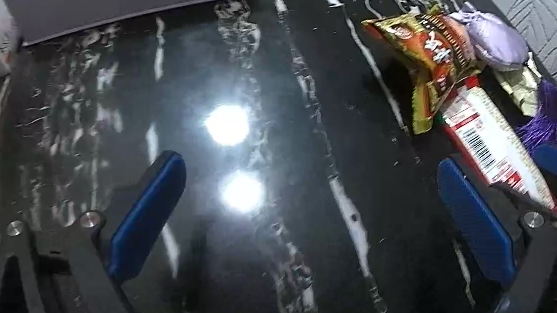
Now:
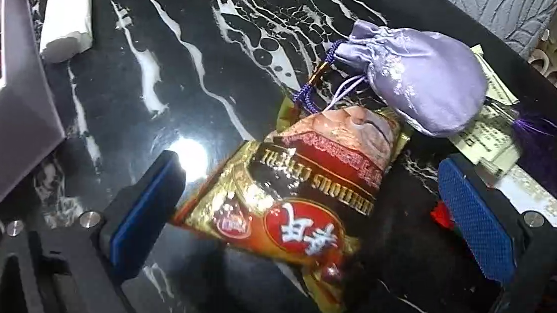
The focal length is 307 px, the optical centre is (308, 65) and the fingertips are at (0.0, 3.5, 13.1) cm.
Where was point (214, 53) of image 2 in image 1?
out of view
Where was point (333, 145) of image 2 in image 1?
[455, 25]
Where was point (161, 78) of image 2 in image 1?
out of view
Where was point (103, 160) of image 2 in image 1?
[288, 13]
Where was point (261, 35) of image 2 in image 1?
out of view
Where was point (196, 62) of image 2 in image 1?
out of view
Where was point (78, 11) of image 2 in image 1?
out of view
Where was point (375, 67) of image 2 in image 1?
[472, 22]
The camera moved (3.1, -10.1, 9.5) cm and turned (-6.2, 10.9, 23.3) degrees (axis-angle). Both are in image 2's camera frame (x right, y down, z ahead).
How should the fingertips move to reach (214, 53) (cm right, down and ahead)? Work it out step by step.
Same point in image 1: out of view, so can't triangulate
Depth by eye: about 18.2 cm
Right of the camera: about -5.8 cm
Down from the camera: about -0.7 cm
From the fingertips = (right, down, depth) - fingertips = (-5.8, -0.7, 18.2) - (0.0, 3.5, 13.1) = (-5.8, -4.2, 5.1) cm
Between the fingers? no
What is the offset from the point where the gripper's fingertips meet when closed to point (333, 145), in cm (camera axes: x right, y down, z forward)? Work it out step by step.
Same point in image 1: (455, 25)
Lens distortion: large, but it mostly cancels out here
With the camera's turn undone = (455, 25) rotated by (6.2, -10.9, -23.3) degrees = (360, -47)
Parallax in y = -47 - 145 = -192 px
Pixels from centre = -47 - 65 = -112 px
Depth = (focal length * move down - pixels from centre * move ahead) / parallax = (307 * (-10.1) - (-112) * 9.5) / (-192) = (-3100.7 - (-1064)) / (-192) = -2036.7 / (-192) = 10.6 cm
Right of the camera = (x - centre x) * depth / focal length = (333 - 308) * 10.6 / 307 = 0.9 cm
Down from the camera = (y - centre y) * depth / focal length = (145 - 65) * 10.6 / 307 = 2.8 cm
From the fingertips = (right, down, depth) - fingertips = (0.9, 2.8, 10.6) - (0.0, 3.5, 13.1) = (0.9, -0.7, -2.5) cm
Between the fingers? maybe
